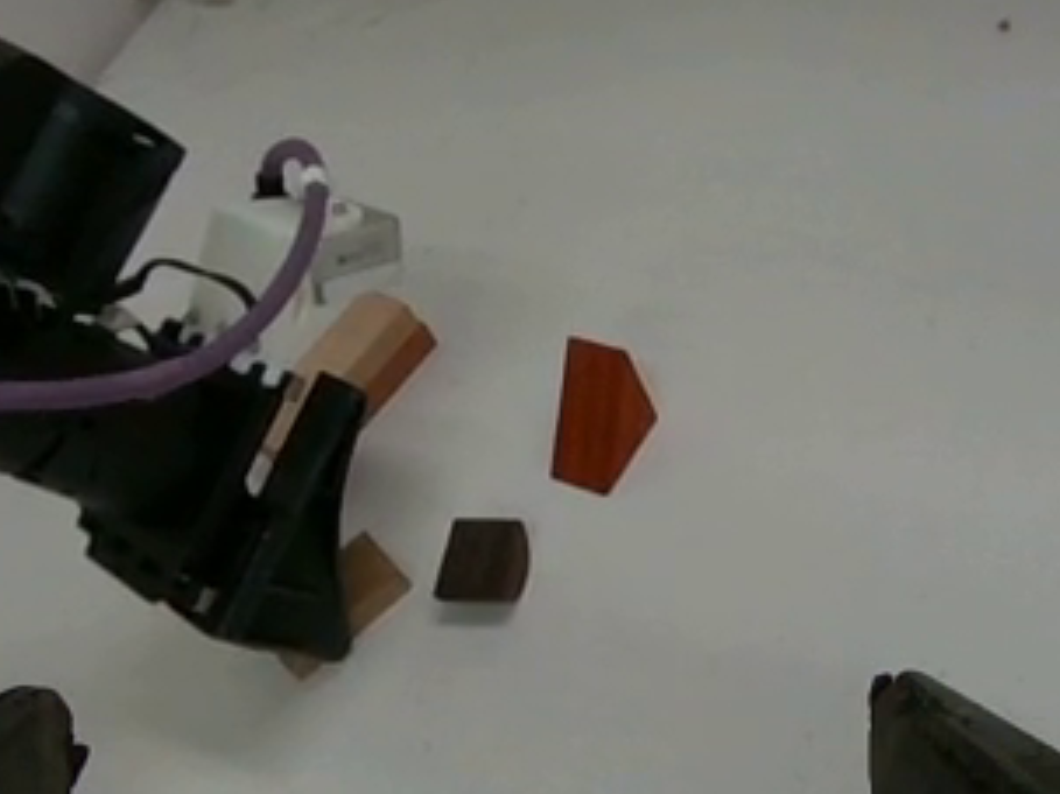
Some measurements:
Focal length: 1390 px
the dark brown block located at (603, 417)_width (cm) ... 3.6
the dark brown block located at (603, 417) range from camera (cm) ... 54.3
